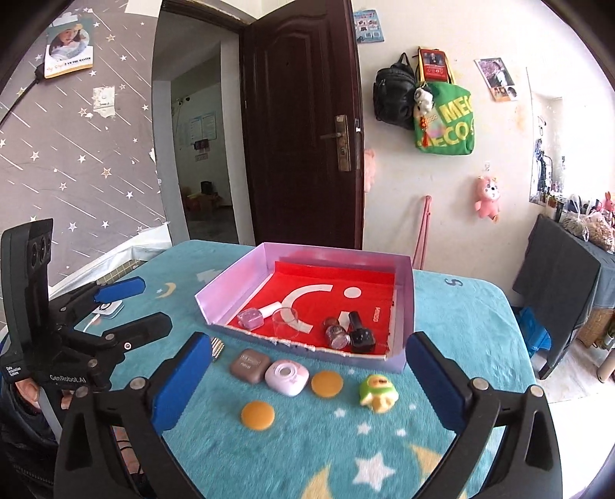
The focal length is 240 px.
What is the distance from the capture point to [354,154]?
36.57 inches

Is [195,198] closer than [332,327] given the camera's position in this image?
No

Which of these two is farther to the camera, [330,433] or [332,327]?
[332,327]

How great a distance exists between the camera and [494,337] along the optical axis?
0.935 ft

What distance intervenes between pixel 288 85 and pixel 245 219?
1.01 metres

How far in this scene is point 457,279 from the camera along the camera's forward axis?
0.45 m

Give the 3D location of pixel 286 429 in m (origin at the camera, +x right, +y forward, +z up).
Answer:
(-0.024, 0.213, -0.179)

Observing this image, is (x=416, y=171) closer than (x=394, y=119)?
No

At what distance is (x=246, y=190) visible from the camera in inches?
61.13

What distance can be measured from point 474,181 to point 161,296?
1463 millimetres

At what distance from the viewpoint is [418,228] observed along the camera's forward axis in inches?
49.66

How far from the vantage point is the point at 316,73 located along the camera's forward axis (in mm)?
828

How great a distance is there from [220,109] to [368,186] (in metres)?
3.72

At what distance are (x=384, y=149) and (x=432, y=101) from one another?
1.367 ft

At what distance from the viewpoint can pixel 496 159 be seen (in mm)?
882

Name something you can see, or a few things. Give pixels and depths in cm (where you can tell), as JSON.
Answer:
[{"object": "black bottle", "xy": [360, 335], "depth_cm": 31.0}, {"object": "clear cup", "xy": [285, 321]}, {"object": "pink nail polish bottle", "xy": [252, 319], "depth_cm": 35.0}, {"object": "glittery bottle", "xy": [335, 335], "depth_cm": 30.8}, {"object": "green toy", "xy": [378, 390], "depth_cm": 21.8}, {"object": "brown case", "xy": [250, 364], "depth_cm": 28.0}]

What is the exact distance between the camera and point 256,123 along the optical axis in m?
1.20

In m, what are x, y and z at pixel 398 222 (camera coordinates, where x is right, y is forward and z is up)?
(0.532, 1.295, 0.260)
